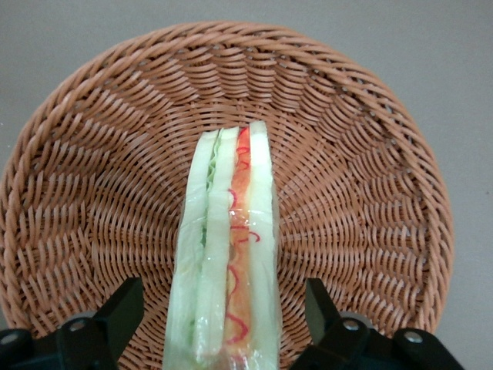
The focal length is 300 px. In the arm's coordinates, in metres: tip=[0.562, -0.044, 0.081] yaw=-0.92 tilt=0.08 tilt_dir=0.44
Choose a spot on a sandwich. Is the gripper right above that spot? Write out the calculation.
Sandwich: at (227, 254)
Spot straight below the gripper: (226, 284)
Offset right in the image: about 0.003 m
Offset up in the image: about 0.023 m
Image right, in the arm's axes = (cos(yaw), sin(yaw)) = (cos(-0.92), sin(-0.92)) = (0.606, -0.796)
Image up, in the arm's axes = (-sin(yaw), cos(yaw)) = (0.796, 0.606)
Move = offset right * image right + offset up * image up = 0.003 * (0.606, -0.796) + 0.023 * (0.796, 0.606) = (0.020, 0.012) m
Goal = tip + move = (0.562, -0.044) + (0.020, 0.012) = (0.582, -0.032) m
Distance to move = sqrt(0.020^2 + 0.012^2) = 0.023 m
Lined up (within 0.02 m)? 0.023 >= 0.02, so no
